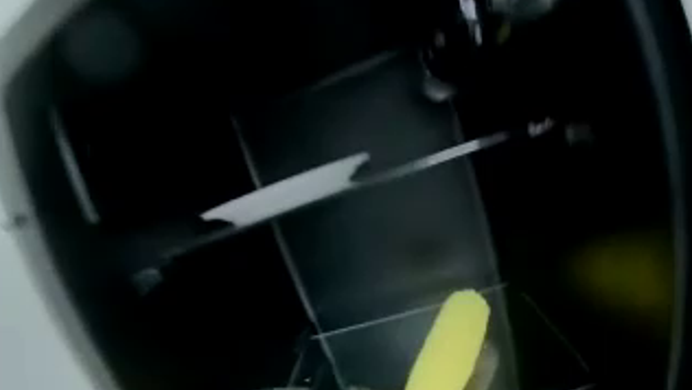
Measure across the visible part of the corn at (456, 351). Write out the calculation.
Real span ≈ 5.2 cm
Endpoints: (427, 338), (479, 362)
Apparent span = sqrt((479 - 427)^2 + (362 - 338)^2) = 57 px
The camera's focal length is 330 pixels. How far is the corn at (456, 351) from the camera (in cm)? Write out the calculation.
Distance = focal length * real span / apparent span = 330 * 5.2 / 57 = 30.1 cm
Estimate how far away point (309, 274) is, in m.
0.486
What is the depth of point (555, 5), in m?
0.121
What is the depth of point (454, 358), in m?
0.270
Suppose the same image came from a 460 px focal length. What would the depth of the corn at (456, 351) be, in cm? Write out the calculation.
Distance = focal length * real span / apparent span = 460 * 5.2 / 57 = 42.0 cm
